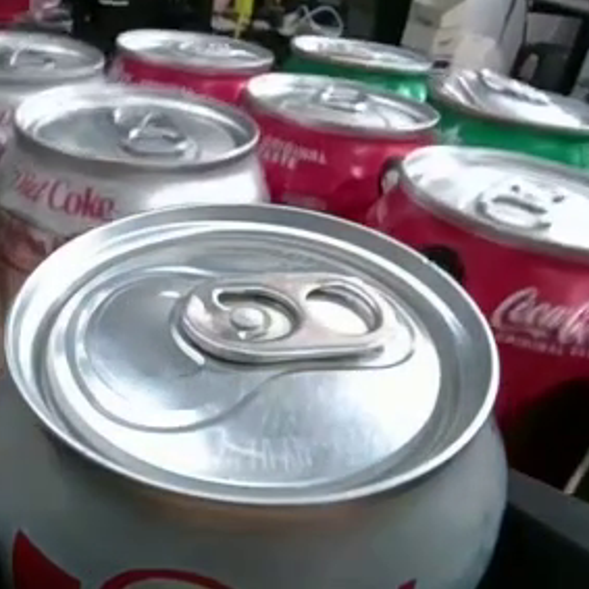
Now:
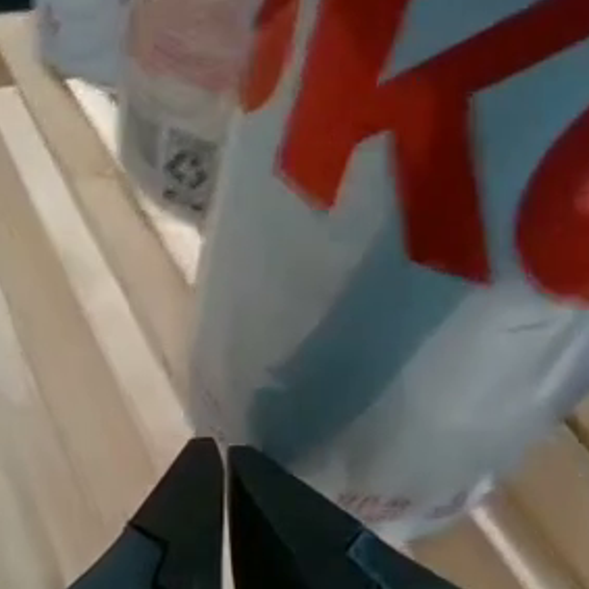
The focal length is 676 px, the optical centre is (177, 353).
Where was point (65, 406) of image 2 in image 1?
out of view
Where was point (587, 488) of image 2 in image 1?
out of view
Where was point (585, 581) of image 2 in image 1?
out of view
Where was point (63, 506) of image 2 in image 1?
out of view
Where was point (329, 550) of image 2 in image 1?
on the gripper
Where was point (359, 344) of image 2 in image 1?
out of view
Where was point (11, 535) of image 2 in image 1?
out of view
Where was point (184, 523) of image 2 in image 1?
on the gripper
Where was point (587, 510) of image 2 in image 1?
out of view
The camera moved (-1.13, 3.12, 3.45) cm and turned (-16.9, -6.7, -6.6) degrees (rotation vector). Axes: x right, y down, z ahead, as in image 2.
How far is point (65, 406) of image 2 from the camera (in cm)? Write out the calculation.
Same point in image 1: out of view, so can't triangulate
Estimated depth ≈ 13.7 cm
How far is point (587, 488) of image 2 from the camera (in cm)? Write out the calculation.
Same point in image 1: out of view, so can't triangulate
Estimated depth ≈ 14.1 cm
